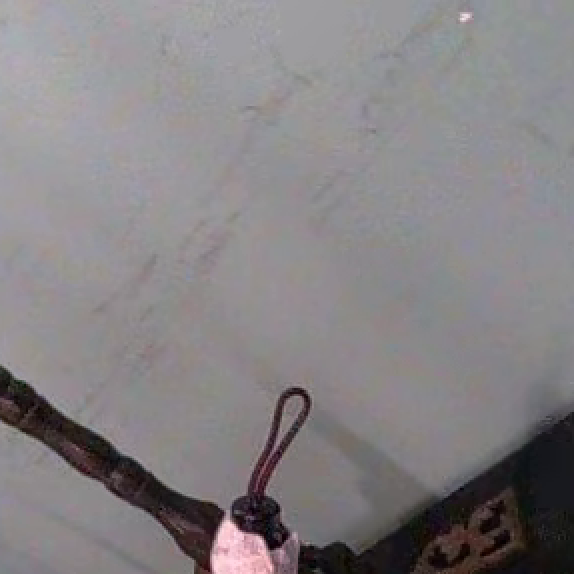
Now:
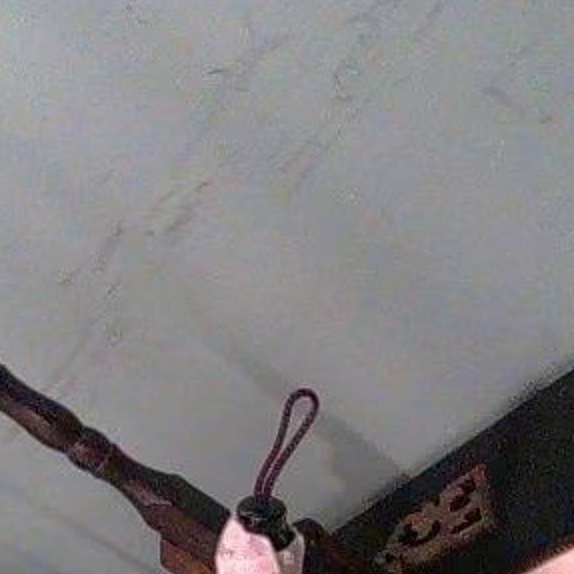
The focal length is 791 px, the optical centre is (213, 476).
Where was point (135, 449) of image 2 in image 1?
[167, 474]
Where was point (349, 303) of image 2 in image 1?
[377, 328]
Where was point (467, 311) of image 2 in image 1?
[495, 335]
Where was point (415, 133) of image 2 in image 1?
[443, 164]
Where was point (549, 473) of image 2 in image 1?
out of view
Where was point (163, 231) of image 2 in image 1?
[195, 260]
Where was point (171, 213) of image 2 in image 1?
[202, 243]
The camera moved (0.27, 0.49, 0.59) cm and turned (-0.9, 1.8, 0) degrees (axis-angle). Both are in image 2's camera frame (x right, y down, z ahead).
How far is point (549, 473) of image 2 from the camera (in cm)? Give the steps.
Same point in image 1: out of view, so can't triangulate
Depth ~ 31.6 cm
